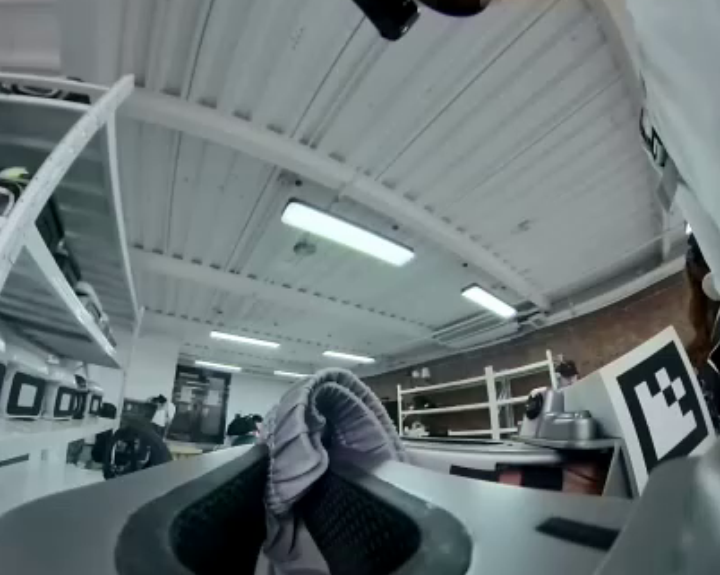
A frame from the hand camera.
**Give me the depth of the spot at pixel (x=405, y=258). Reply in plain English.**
It's roughly 2.42 m from the lens.

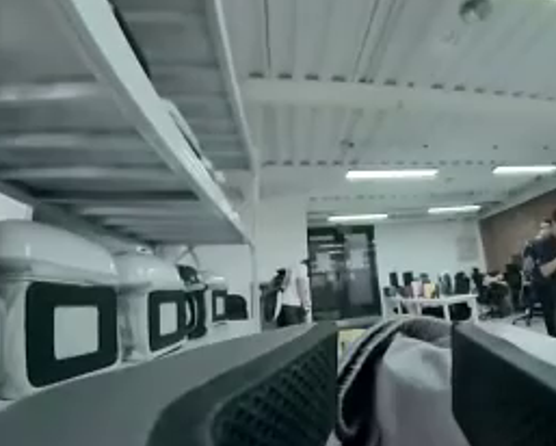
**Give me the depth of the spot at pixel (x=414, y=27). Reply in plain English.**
It's roughly 1.92 m from the lens.

